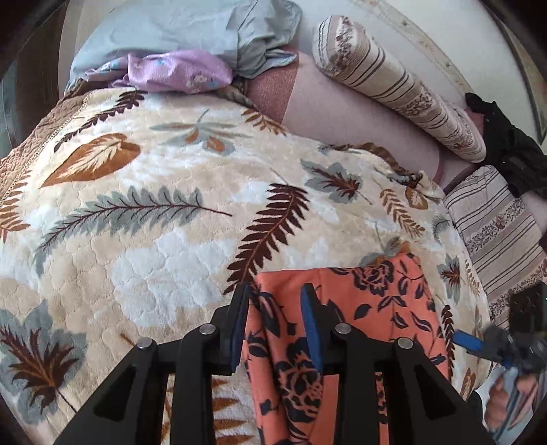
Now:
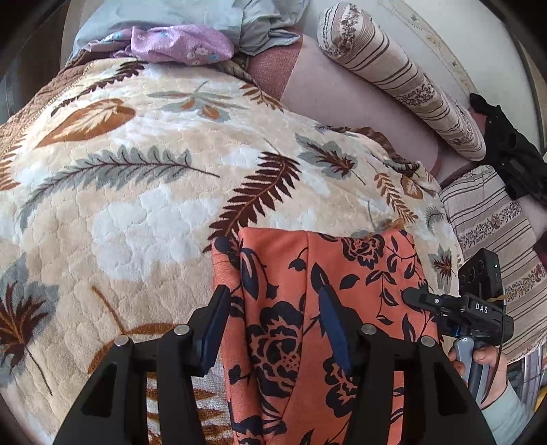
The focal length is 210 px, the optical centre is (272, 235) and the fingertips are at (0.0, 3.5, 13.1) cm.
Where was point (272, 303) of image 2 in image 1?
[293, 339]
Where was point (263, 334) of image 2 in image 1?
[291, 368]
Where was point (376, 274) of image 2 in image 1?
[387, 299]
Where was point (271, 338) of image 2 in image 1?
[298, 371]
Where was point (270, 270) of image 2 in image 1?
[287, 310]
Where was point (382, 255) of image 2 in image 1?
[392, 280]
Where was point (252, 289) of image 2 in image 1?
[273, 329]
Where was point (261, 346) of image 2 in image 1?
[288, 380]
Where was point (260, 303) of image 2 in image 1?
[283, 341]
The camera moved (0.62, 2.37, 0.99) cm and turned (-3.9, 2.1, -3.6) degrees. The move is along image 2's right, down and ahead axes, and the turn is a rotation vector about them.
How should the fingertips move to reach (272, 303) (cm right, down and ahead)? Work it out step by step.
Match in image 1: (293, 339)
Lens distortion: too large to triangulate
Estimated depth ≈ 13.3 cm
Right of the camera = (x − centre x) × depth ÷ focal length = (272 − 272) × 13.3 ÷ 210 = 0.0 cm
Down from the camera = (y − centre y) × depth ÷ focal length = (303 − 235) × 13.3 ÷ 210 = 4.3 cm
Offset = (right, down, depth) − fingertips = (0.0, 4.3, 13.3) − (0.0, 3.5, 13.1) = (0.0, 0.8, 0.2) cm
Between the fingers? maybe
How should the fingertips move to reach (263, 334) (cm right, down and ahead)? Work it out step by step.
Match in image 1: (291, 368)
Lens distortion: too large to triangulate
Estimated depth ≈ 12.0 cm
Right of the camera ≈ -0.6 cm
Down from the camera ≈ 6.1 cm
Offset = (right, down, depth) − fingertips = (-0.6, 6.1, 12.0) − (0.0, 3.5, 13.1) = (-0.6, 2.6, -1.1) cm
Between the fingers? no
